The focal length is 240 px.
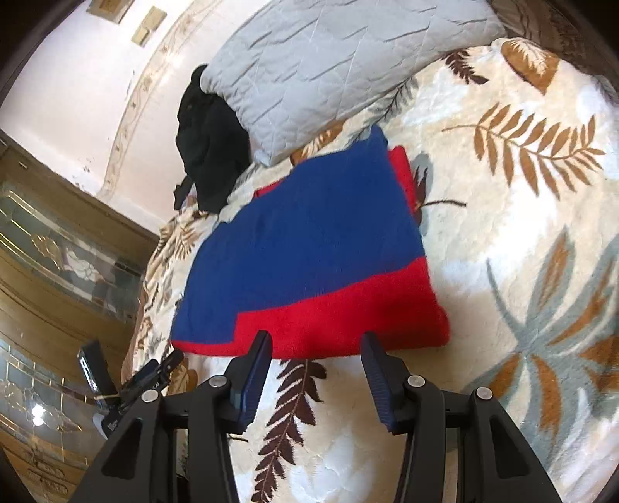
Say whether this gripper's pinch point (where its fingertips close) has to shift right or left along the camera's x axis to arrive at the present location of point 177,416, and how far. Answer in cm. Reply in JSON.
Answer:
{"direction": "left", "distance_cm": 4.8}

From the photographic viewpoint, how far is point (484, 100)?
0.537 feet

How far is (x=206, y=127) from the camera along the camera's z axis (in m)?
0.502

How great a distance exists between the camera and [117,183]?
955 millimetres

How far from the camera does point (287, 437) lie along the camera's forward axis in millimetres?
166

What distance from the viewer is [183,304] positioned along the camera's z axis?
1.232 ft

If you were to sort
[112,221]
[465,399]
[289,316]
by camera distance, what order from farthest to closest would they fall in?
[112,221] > [289,316] > [465,399]

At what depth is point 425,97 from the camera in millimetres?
228

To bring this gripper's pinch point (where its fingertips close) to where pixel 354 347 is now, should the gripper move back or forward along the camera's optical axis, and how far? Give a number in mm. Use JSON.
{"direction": "forward", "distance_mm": 33}

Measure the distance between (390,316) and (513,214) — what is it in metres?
0.121

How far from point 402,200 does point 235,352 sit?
22.5 centimetres

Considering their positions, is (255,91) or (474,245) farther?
(255,91)

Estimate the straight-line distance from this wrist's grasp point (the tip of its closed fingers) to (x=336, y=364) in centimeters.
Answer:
6.4

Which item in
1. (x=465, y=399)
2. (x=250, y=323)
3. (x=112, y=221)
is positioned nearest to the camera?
(x=465, y=399)

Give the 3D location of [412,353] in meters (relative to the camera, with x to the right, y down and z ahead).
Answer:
(0.065, 0.053, 0.142)

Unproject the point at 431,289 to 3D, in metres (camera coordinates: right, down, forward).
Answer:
(0.071, 0.010, 0.133)

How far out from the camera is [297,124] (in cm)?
33.5

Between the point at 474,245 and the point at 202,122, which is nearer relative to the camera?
the point at 474,245

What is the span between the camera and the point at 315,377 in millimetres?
184

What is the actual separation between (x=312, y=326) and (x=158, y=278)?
0.818m

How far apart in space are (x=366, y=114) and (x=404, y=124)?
8.8 cm

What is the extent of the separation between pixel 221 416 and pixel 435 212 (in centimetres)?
20.0

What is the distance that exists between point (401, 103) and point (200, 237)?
1.814 feet

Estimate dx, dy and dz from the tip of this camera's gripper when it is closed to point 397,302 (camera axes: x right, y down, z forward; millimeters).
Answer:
(52, -18, 16)

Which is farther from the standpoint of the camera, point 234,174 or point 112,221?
point 112,221

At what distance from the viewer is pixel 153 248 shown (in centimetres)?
121.9

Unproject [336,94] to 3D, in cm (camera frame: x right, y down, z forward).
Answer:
(3.3, -27.4, 29.2)
